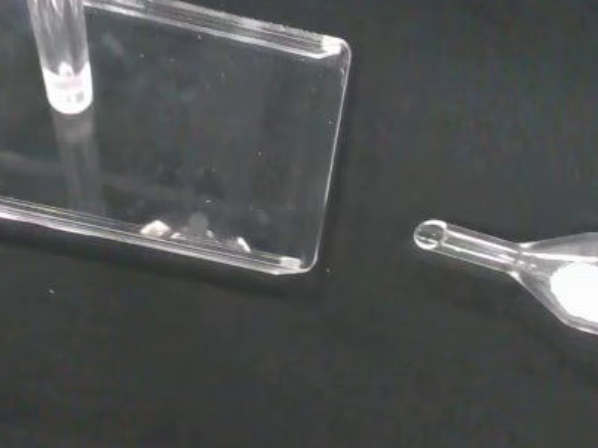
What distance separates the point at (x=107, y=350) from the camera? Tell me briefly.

314 millimetres from the camera.

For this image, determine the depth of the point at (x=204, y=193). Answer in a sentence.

It's 336 millimetres away.

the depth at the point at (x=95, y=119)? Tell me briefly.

About 337 millimetres.

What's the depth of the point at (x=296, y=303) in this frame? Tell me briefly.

330 millimetres.

